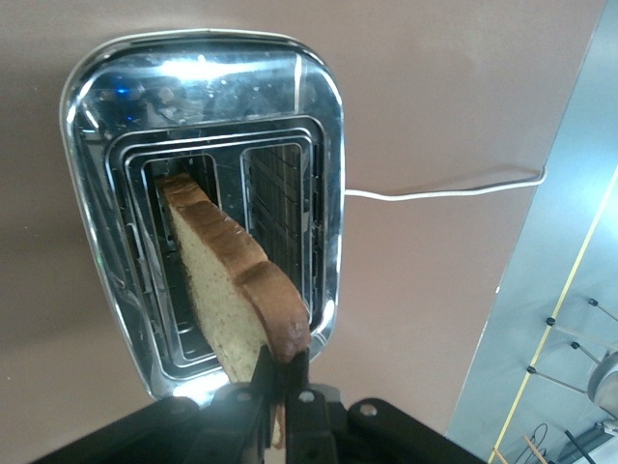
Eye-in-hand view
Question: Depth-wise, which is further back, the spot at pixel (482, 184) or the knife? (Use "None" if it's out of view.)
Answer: None

Question: How far does the spot at pixel (390, 37) lie from the point of view of this shot?
Answer: around 41.9 centimetres

Question: Point to the bread, then give the depth in cm. (Use "None" if it's out of view.)
Answer: (227, 289), 16.1 centimetres

Question: I need to know: is the spot at pixel (554, 132) nearer the camera than the toaster at pixel (319, 155) is? (Use "None" if it's out of view.)
Answer: no

